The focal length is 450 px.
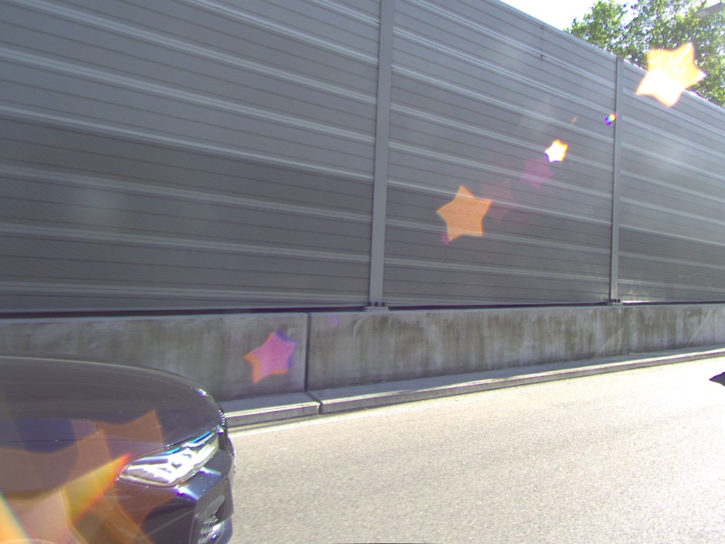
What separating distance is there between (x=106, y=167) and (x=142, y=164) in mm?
311

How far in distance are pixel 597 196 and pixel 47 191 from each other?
8.06 m

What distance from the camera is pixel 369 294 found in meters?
5.77

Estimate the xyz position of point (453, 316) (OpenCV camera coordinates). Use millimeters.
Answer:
(1286, 605, 6194)

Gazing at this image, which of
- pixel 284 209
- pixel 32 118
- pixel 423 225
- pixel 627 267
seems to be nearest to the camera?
pixel 32 118

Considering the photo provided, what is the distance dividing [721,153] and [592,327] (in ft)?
20.3

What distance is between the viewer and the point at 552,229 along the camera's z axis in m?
7.37

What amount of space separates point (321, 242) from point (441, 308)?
1.89 m

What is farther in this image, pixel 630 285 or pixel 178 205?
pixel 630 285

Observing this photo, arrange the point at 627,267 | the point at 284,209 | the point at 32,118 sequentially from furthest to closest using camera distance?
the point at 627,267 → the point at 284,209 → the point at 32,118

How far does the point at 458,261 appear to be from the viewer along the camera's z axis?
645 centimetres

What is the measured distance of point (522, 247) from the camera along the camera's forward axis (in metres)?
7.06

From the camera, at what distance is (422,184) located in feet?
20.2

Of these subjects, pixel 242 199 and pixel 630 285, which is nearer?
pixel 242 199

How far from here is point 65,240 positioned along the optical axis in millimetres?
4411

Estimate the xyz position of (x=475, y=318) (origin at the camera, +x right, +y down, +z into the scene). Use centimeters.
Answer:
(164, 65, 636)

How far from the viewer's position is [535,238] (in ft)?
23.4

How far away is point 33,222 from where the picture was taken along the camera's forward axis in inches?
167

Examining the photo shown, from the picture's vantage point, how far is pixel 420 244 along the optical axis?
6.16 metres

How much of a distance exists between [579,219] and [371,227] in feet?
13.8

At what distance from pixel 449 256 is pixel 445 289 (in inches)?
18.1

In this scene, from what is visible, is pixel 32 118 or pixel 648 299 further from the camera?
pixel 648 299

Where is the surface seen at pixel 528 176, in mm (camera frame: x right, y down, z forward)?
(2686, -1487, 7078)
